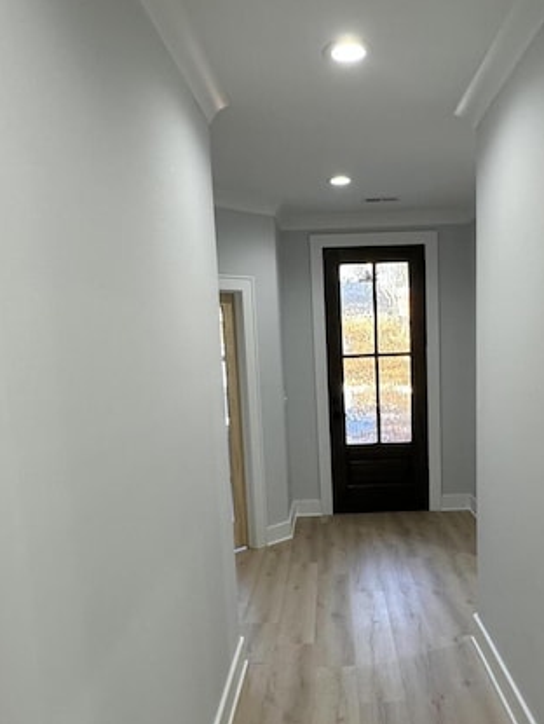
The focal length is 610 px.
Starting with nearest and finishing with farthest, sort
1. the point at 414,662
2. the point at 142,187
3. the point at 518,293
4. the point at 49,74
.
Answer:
the point at 49,74
the point at 142,187
the point at 518,293
the point at 414,662

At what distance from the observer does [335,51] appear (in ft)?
7.38

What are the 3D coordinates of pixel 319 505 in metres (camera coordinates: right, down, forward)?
(0.44, 1.28, 5.30)

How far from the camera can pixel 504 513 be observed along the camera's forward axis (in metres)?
2.38

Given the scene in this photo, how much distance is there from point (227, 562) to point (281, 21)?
200 centimetres

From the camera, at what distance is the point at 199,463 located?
2.17 meters

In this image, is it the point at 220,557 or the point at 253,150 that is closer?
the point at 220,557

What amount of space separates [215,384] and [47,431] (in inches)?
57.2

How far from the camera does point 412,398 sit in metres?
5.20

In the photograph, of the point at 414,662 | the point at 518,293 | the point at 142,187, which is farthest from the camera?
the point at 414,662

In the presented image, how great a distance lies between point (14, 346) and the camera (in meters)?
0.99

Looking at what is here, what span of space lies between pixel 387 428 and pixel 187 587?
362 centimetres

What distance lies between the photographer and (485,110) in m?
2.61

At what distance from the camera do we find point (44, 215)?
3.70 ft

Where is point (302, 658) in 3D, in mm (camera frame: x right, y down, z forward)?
(156, 1464, 2880)

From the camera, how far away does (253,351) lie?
458cm

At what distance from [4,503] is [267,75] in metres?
2.05

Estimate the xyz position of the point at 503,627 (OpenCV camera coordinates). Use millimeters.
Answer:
(995, 1145, 2435)

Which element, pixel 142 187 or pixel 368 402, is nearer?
pixel 142 187

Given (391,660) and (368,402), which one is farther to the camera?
(368,402)

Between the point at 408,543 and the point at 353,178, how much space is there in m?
2.63

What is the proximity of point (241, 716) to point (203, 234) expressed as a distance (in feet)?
6.38

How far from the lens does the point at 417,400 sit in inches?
204
